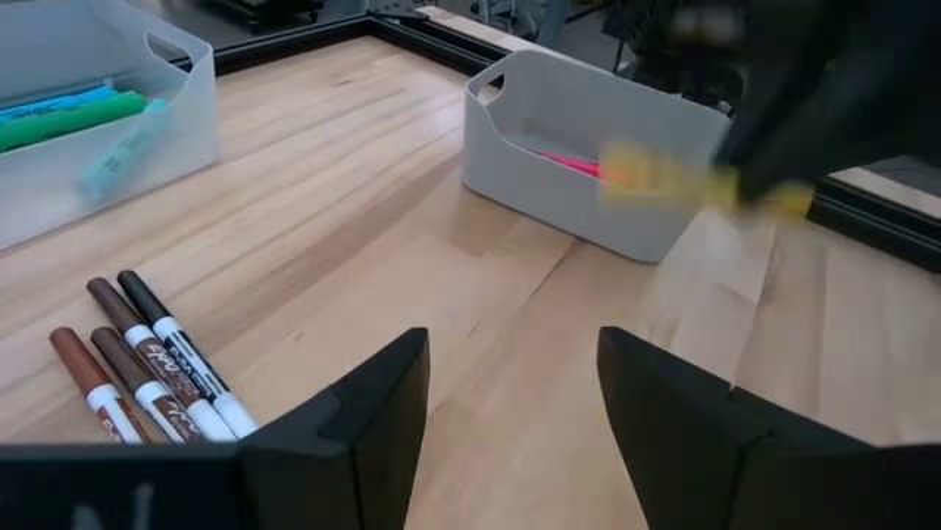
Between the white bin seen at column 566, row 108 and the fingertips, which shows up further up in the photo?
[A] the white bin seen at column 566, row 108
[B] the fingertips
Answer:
A
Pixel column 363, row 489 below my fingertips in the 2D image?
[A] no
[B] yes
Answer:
B
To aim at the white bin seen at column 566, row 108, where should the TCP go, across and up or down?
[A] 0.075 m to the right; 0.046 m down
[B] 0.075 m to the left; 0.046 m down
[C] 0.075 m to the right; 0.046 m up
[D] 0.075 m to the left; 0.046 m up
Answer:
C
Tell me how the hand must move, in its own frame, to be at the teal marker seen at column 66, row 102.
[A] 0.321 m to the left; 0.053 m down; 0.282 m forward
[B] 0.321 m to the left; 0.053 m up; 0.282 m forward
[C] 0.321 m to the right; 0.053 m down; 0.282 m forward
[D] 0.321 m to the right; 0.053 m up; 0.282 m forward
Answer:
B
